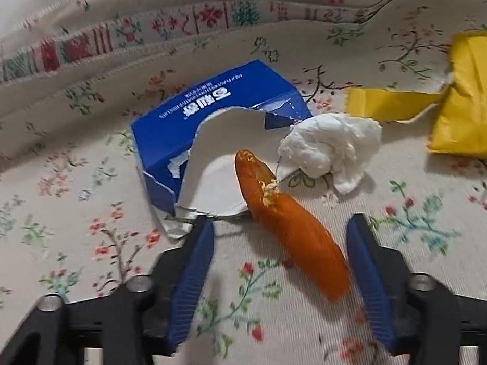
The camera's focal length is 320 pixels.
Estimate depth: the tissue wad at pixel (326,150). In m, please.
Looks like 0.147 m.

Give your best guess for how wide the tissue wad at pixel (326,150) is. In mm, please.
Close to 40 mm.

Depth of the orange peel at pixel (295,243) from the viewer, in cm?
The orange peel at pixel (295,243) sits about 12.3 cm away.

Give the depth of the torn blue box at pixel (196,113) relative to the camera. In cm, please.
Its depth is about 16.6 cm.

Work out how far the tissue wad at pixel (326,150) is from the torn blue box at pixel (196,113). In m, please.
I'd say 0.071 m.

